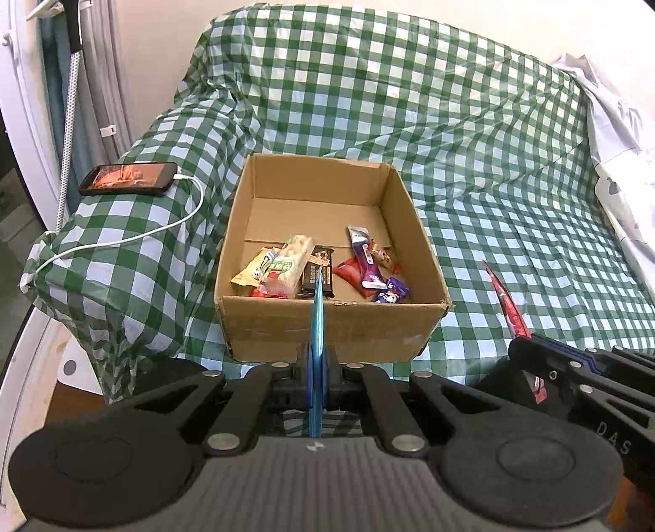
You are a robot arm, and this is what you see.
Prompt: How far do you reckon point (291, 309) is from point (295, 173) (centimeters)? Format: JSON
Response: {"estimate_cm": 33.6}

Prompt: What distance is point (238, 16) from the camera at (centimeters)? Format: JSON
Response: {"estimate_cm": 60.0}

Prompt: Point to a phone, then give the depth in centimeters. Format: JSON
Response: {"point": [129, 178], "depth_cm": 39.7}

